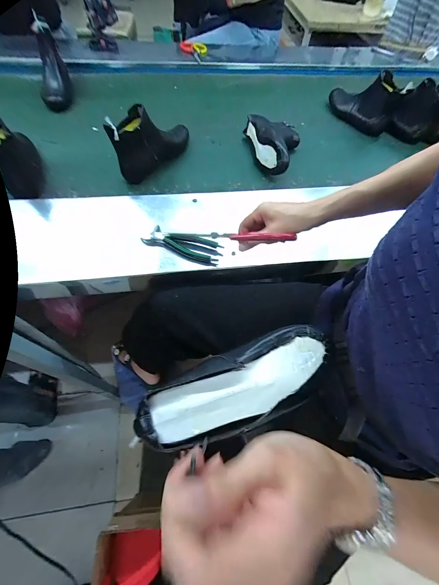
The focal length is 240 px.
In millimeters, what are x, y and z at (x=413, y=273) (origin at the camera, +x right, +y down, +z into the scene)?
(134, -13, 168)

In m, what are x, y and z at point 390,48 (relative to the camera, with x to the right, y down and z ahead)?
(0.814, -1.165, 1.164)

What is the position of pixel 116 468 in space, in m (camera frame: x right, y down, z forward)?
(-0.407, 0.696, 0.966)

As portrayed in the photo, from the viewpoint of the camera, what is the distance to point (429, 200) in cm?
17.4

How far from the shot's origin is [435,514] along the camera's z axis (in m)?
0.175

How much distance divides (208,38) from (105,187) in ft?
3.410

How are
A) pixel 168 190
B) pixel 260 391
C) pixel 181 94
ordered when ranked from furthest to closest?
pixel 181 94
pixel 168 190
pixel 260 391

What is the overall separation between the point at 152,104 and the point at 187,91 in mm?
168

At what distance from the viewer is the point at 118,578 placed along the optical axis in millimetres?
612

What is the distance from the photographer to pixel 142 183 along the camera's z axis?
0.646 m

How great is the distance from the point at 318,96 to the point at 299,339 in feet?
3.570

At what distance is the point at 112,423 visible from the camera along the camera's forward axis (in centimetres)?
104.1

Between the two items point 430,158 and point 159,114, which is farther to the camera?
point 159,114

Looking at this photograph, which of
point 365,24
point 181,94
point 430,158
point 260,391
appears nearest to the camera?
point 260,391

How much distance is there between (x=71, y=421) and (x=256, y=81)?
1.626 meters

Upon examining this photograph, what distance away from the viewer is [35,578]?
80.8 centimetres

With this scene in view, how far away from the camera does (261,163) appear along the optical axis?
699 millimetres

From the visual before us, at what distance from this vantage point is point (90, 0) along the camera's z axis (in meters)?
0.902

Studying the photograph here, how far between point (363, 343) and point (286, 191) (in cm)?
48.2

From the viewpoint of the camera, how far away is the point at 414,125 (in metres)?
0.817

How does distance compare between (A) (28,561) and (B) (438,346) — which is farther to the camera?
(A) (28,561)

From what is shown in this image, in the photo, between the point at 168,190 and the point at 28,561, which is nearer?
the point at 168,190

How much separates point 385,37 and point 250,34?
0.653 metres
